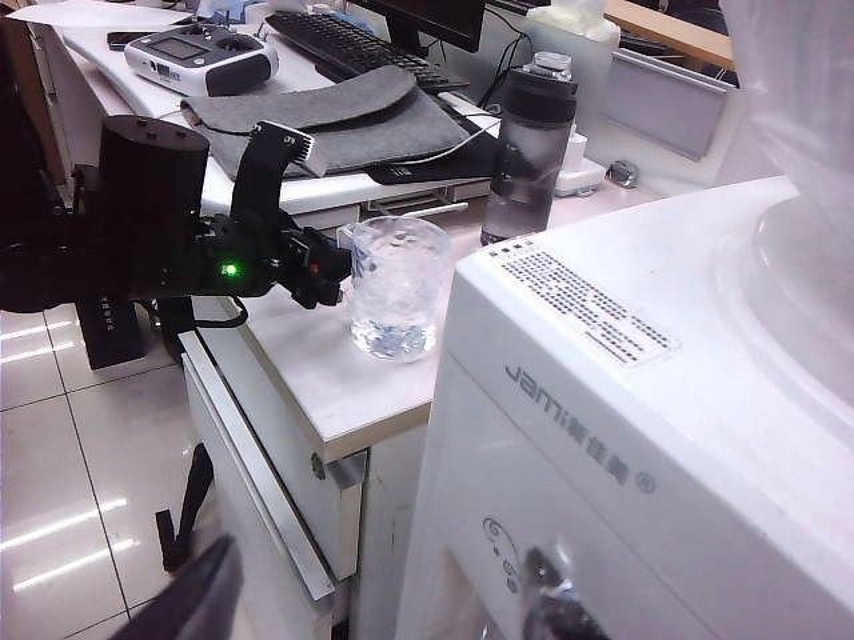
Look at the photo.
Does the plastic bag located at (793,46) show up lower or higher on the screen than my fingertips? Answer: higher
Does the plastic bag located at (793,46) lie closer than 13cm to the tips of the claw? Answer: no
